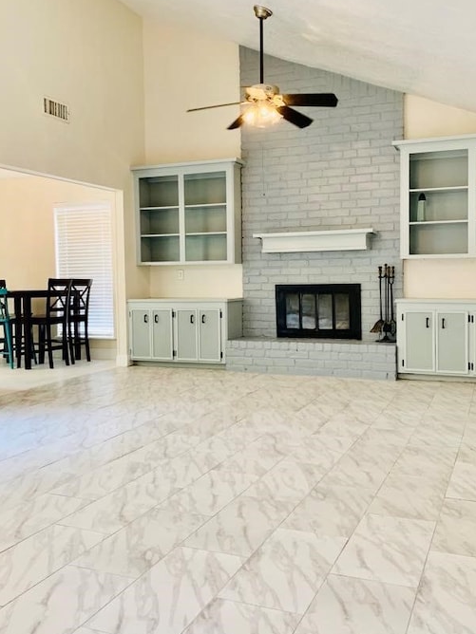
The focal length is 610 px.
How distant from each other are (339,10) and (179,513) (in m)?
3.70

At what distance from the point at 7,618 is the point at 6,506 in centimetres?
104

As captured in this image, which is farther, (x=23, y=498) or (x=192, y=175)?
(x=192, y=175)

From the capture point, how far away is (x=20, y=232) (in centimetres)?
915

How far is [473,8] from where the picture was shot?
3515 millimetres

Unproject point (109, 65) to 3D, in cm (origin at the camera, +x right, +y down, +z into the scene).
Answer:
(-149, -293, 701)

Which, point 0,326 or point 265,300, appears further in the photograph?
point 0,326

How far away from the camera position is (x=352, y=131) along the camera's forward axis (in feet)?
22.3

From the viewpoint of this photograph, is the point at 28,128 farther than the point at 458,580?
Yes

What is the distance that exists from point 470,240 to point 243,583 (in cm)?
493

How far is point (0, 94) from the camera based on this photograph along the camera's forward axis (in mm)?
5407

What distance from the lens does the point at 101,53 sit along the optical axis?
6850 mm

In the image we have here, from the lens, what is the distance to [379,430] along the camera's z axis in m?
4.26

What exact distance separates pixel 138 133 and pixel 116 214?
3.57ft

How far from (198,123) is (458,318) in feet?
12.9

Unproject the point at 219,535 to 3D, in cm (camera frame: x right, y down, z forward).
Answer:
(-8, 92, 257)

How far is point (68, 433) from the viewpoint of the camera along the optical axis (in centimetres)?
430

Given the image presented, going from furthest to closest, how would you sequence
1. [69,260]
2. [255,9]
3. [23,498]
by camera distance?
[69,260] > [255,9] > [23,498]

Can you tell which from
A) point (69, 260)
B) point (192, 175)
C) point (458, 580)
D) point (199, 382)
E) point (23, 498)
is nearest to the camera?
point (458, 580)

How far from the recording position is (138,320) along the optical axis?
292 inches

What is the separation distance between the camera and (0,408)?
5.17m

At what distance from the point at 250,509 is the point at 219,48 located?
6150 millimetres

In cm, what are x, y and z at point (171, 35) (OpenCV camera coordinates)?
(-83, -353, 757)
